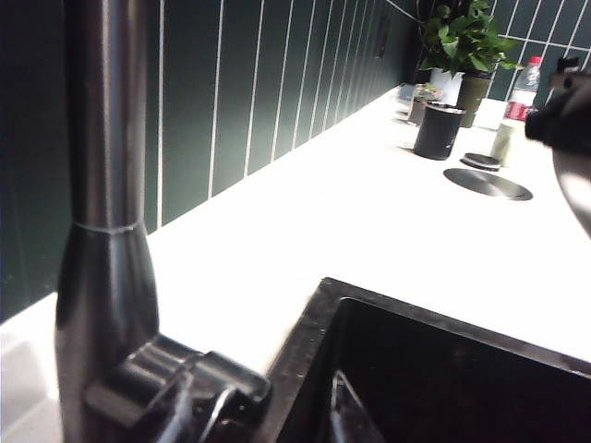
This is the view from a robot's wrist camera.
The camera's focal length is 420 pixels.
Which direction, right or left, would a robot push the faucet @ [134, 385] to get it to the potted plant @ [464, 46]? Right.
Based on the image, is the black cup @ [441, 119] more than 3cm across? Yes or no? Yes.
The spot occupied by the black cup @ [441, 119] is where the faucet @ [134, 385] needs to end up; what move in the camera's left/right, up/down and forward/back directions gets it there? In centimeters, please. Right by 34.9cm / up by 27.5cm / forward by 69.2cm.
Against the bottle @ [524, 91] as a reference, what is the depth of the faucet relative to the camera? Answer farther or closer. Closer.
